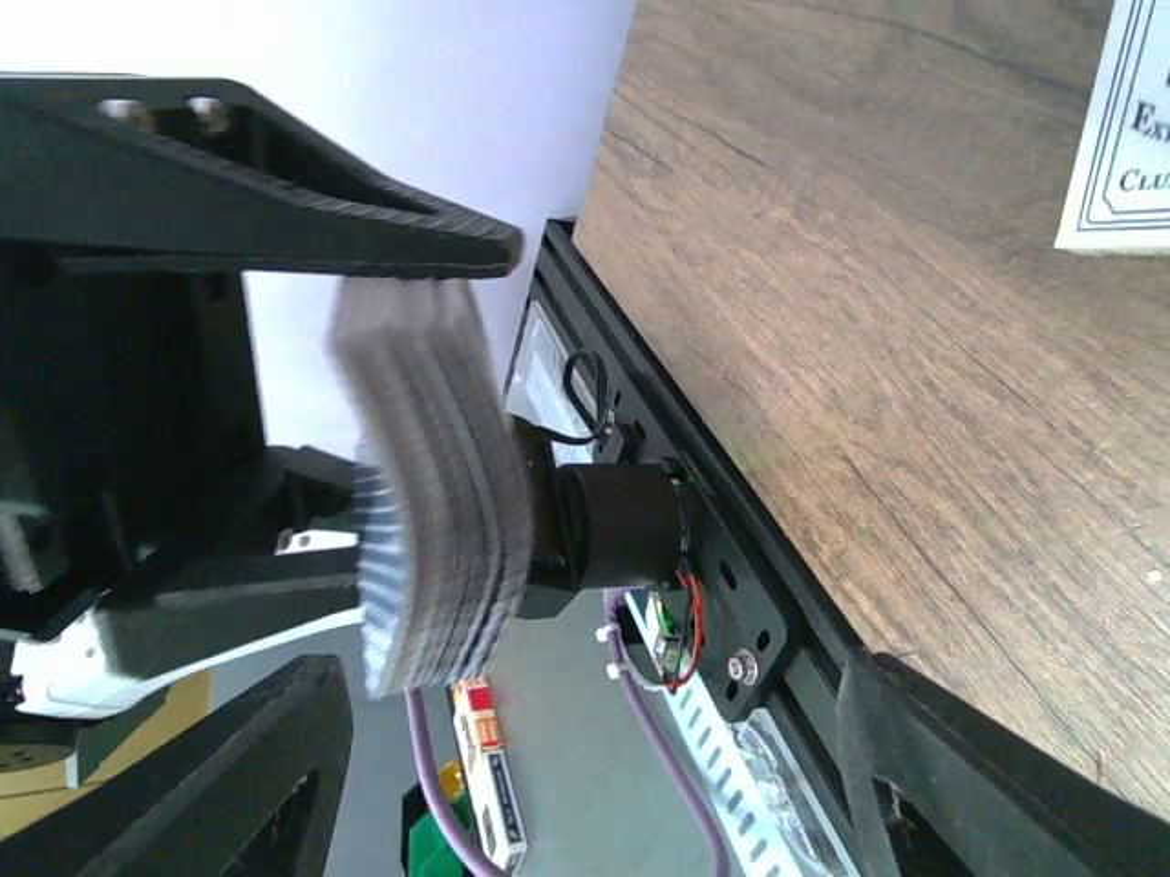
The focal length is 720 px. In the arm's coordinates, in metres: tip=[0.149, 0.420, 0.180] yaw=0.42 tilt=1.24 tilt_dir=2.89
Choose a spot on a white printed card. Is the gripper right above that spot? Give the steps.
White printed card: pixel (1125, 126)
Spot straight below the gripper: right of the image
Offset right in the image ≈ 0.003 m
Offset up in the image ≈ 0.121 m
Image right, in the arm's axes = (cos(yaw), sin(yaw)) = (cos(0.42), sin(0.42)) = (0.913, 0.408)
Image up, in the arm's axes = (-sin(yaw), cos(yaw)) = (-0.408, 0.913)
Move = offset right × image right + offset up × image up = 0.003 × (0.913, 0.408) + 0.121 × (-0.408, 0.913) = (-0.047, 0.112) m
Target = tip + move = (0.149, 0.420) + (-0.047, 0.112) = (0.102, 0.532) m
Length of the move = √((-0.047)² + 0.112²) = 0.121 m
Lined up (within 0.02 m)? 0.121 ≥ 0.02, so no
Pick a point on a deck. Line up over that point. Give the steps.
Deck: pixel (436, 494)
Spot straight below the gripper: right of the image
Offset right in the image ≈ -0.004 m
Offset up in the image ≈ 0.027 m
Image right, in the arm's axes = (cos(yaw), sin(yaw)) = (cos(0.42), sin(0.42)) = (0.913, 0.408)
Image up, in the arm's axes = (-sin(yaw), cos(yaw)) = (-0.408, 0.913)
Move = offset right × image right + offset up × image up = -0.004 × (0.913, 0.408) + 0.027 × (-0.408, 0.913) = (-0.015, 0.023) m
Target = tip + move = (0.149, 0.420) + (-0.015, 0.023) = (0.134, 0.443) m
Length of the move = √((-0.015)² + 0.023²) = 0.027 m
Lined up before moving (within 0.02 m)? 0.027 ≥ 0.02, so no
